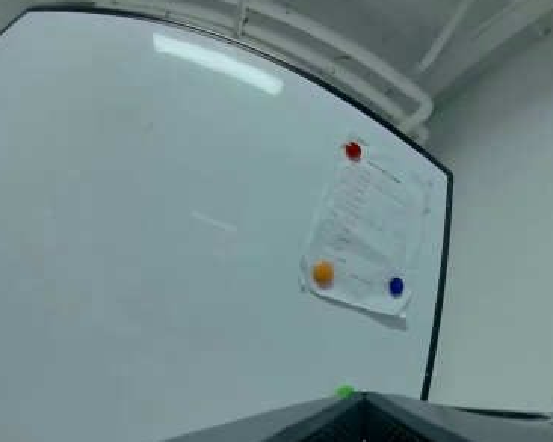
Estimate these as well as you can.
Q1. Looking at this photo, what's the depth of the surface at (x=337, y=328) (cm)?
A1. 28.6

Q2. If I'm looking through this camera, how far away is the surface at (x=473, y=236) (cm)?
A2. 92.1

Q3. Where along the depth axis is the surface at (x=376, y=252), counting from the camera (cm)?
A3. 33.9

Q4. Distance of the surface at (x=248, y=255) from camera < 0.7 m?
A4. Yep.

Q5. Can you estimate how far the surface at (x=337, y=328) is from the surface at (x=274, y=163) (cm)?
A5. 25.4

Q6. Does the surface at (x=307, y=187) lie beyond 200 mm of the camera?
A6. Yep.

